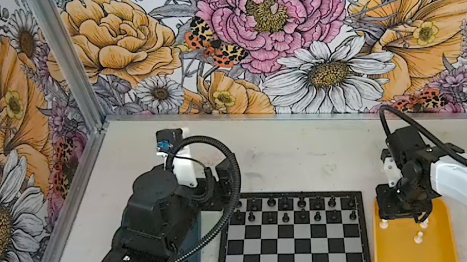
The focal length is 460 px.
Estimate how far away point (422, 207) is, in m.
0.868
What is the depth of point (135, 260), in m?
0.581
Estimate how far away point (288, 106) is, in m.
1.260
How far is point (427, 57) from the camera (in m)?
1.130
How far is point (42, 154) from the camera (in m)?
1.022
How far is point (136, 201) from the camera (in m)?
0.565
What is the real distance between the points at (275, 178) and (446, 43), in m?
0.527
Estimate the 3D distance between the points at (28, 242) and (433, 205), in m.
0.841
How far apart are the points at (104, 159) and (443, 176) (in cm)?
85.3
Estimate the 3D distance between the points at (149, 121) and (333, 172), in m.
0.530
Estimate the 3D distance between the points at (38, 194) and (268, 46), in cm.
62.0
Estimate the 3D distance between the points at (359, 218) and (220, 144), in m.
0.493
